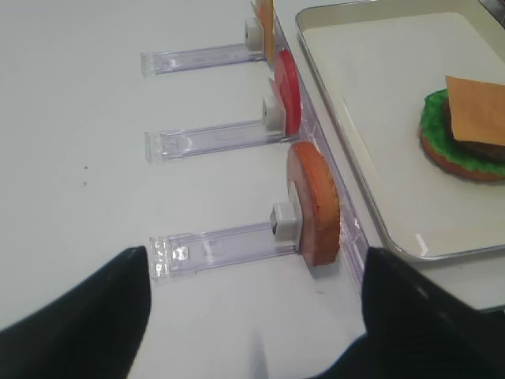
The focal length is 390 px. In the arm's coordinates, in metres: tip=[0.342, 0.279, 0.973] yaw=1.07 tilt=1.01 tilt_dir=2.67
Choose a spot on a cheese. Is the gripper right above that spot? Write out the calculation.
Cheese: at (477, 102)
Where the gripper would land: (268, 374)
Offset right in the picture ≈ 0.209 m
Offset up in the picture ≈ 0.223 m
Picture right, in the arm's axes = (cos(yaw), sin(yaw)) = (cos(1.07), sin(1.07)) = (0.480, 0.877)
Picture up, in the arm's axes = (-sin(yaw), cos(yaw)) = (-0.877, 0.480)
Move = offset right × picture right + offset up × picture up = 0.209 × (0.480, 0.877) + 0.223 × (-0.877, 0.480) = (-0.095, 0.290) m
New position = tip + move = (0.342, 0.279) + (-0.095, 0.290) = (0.247, 0.569) m
Distance to move = √((-0.095)² + 0.290²) = 0.305 m
Lined up (within 0.02 m)? 0.305 ≥ 0.02, so no
